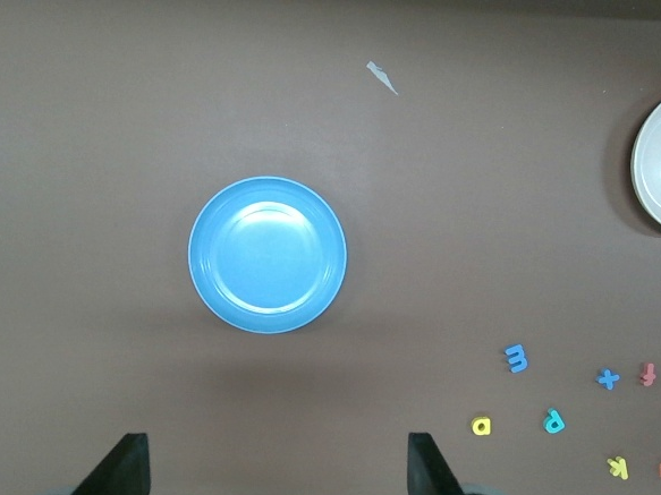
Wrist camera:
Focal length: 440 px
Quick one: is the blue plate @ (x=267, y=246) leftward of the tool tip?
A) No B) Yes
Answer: B) Yes
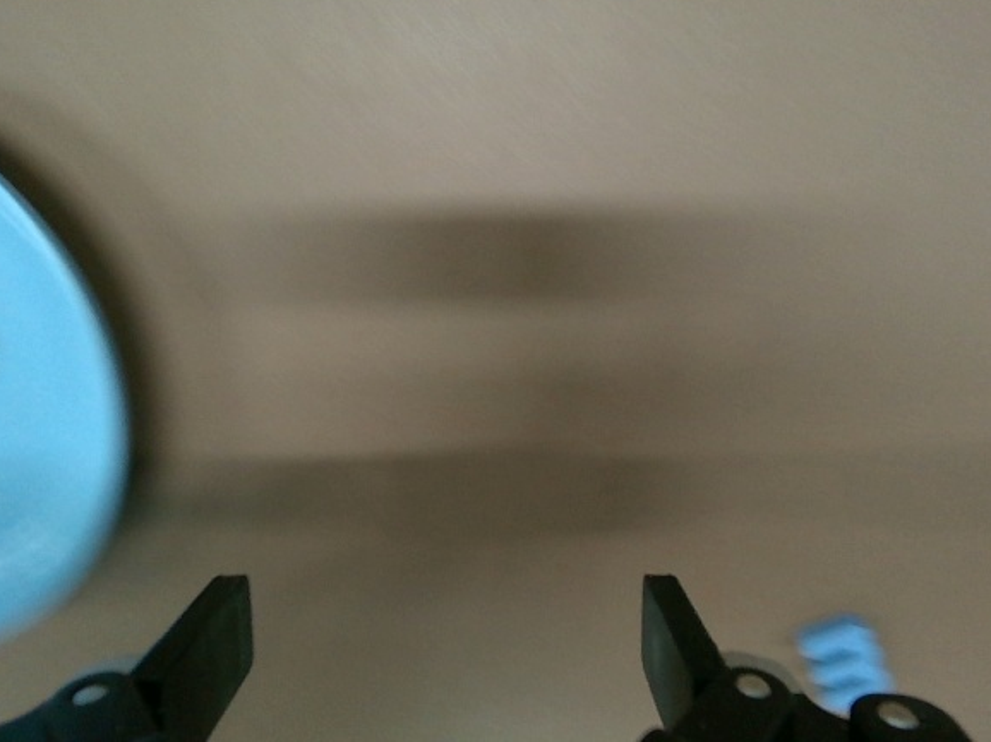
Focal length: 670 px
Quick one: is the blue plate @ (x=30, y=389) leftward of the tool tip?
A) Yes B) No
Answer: A) Yes
